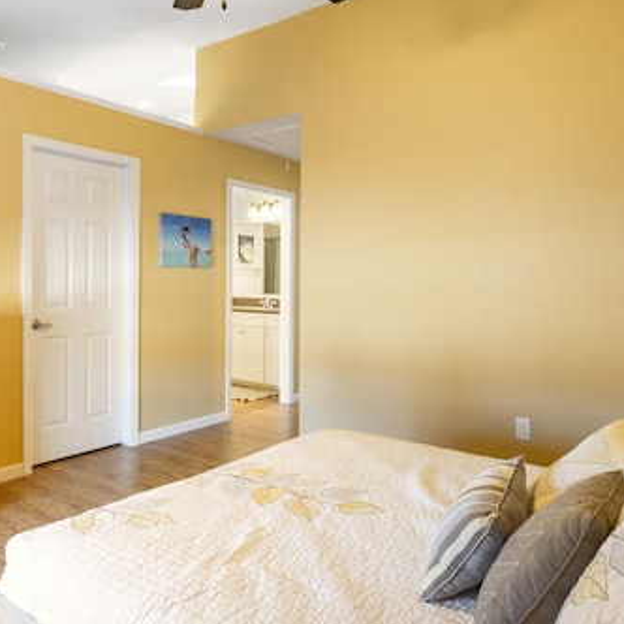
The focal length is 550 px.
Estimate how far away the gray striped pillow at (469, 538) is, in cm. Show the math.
Endpoints: (523, 459), (423, 601)
Actual span ≈ 35.5 cm
Span in pixels = sqrt((523 - 423)^2 + (601 - 459)^2) = 174 px
Distance from the camera = focal length * actual span / span in pixels = 550 * 35.5 / 174 = 112.2 cm
